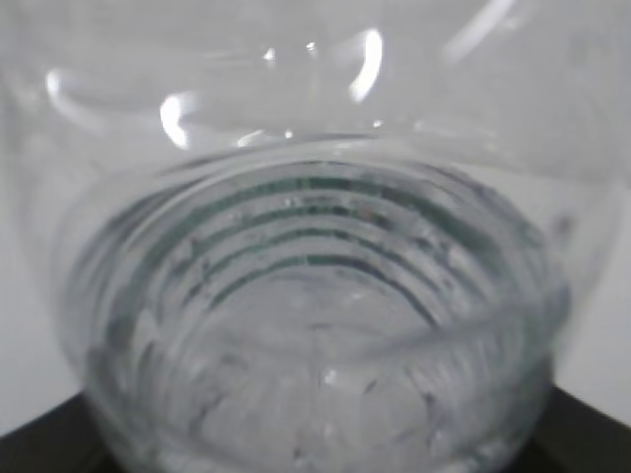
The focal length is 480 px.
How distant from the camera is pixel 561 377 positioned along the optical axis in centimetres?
19.7

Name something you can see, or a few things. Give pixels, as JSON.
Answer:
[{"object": "ribbed clear bottle", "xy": [315, 297]}]

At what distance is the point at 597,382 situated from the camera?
19.6 centimetres

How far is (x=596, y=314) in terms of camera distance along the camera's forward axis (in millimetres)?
228
